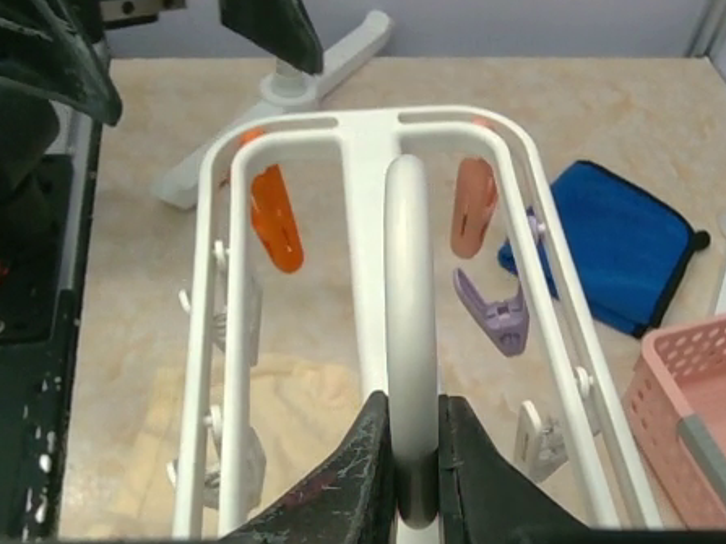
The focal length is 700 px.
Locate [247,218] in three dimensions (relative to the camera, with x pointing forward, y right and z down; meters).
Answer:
(0.272, -0.042, -0.020)

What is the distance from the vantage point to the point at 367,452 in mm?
106

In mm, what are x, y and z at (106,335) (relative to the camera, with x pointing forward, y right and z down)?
(542, -188, 48)

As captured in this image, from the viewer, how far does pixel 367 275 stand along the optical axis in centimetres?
24.9

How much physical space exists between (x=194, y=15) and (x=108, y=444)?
495 millimetres

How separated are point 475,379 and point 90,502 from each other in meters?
0.274

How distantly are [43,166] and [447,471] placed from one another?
0.620 m

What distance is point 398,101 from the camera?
75.2 centimetres

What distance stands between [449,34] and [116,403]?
0.577 metres

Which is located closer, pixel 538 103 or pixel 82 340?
pixel 82 340

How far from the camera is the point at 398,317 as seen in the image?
11.2 centimetres

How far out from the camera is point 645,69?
2.718 feet

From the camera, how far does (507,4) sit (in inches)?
32.45

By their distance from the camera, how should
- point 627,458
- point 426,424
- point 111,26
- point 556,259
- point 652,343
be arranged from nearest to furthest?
point 426,424 < point 627,458 < point 556,259 < point 111,26 < point 652,343

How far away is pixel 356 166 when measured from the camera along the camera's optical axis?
0.287m

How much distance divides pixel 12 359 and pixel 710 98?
0.763 metres

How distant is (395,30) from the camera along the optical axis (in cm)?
83.4

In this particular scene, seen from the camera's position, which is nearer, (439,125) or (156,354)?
(439,125)

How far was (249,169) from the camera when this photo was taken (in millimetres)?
293

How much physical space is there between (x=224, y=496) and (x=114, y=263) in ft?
1.399

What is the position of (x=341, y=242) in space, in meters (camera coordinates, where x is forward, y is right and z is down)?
(0.614, -0.016, -0.024)

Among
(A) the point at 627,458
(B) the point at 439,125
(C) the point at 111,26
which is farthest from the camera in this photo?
(C) the point at 111,26

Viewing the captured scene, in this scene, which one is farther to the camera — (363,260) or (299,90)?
(299,90)
